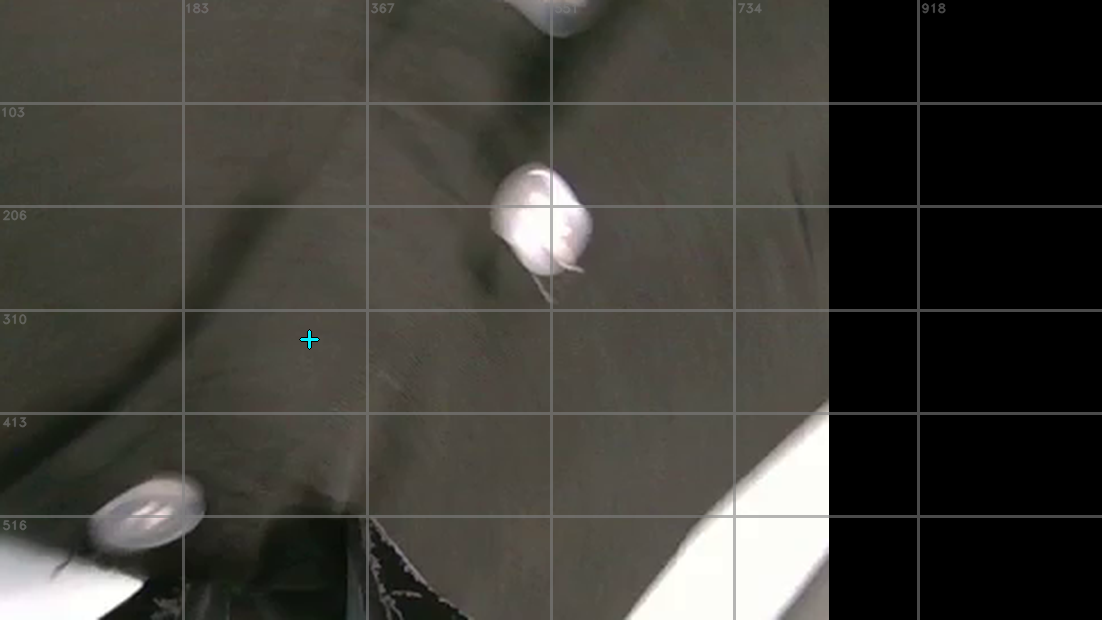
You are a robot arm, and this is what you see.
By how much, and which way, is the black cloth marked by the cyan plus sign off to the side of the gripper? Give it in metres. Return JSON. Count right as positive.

{"right_m": 0.004}

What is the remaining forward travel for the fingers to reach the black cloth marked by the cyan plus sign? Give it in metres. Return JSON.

{"result_m": 0.032}

